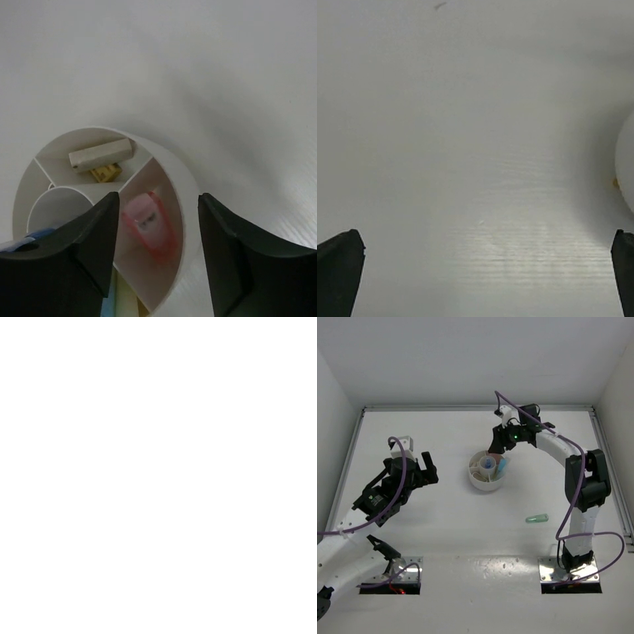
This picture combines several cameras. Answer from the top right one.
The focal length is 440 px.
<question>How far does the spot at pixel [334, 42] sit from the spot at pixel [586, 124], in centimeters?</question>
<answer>23.6 centimeters</answer>
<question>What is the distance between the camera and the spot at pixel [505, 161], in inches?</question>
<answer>15.1 inches</answer>
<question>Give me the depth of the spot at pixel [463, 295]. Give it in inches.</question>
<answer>13.7 inches</answer>
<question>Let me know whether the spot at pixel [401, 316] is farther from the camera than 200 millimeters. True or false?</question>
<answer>true</answer>
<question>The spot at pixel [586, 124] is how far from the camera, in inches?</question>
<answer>16.0 inches</answer>
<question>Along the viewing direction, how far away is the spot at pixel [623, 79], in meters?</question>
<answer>0.426 meters</answer>
